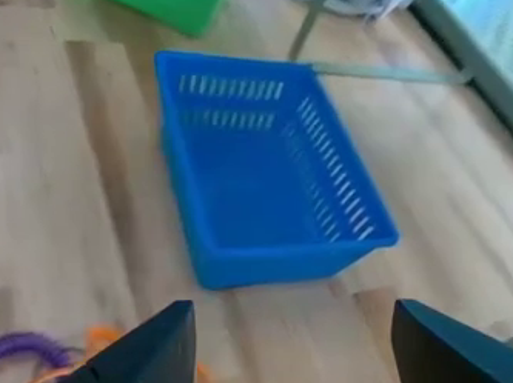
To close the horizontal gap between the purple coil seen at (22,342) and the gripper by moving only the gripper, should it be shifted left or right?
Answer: left
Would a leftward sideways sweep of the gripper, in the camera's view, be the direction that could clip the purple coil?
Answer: yes
